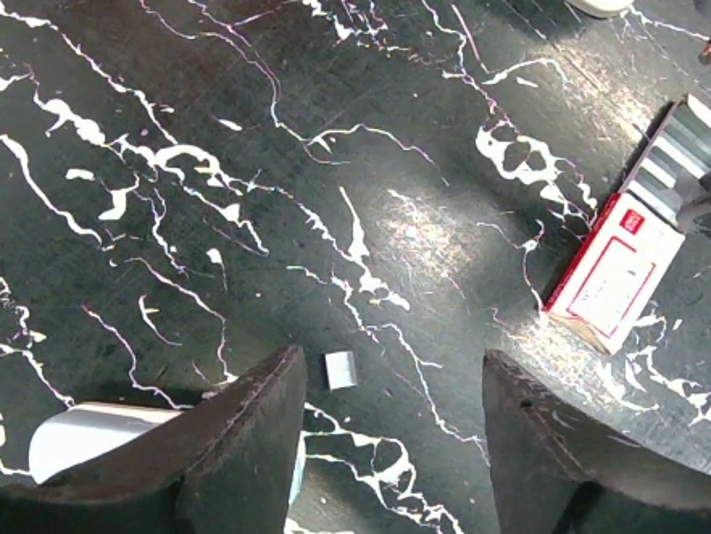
end effector to the small staple fragment @ (x=340, y=368) axial (millimetres):
77
the small staple fragment @ (x=340, y=368) lateral offset from jaws (millimetres):
left 25
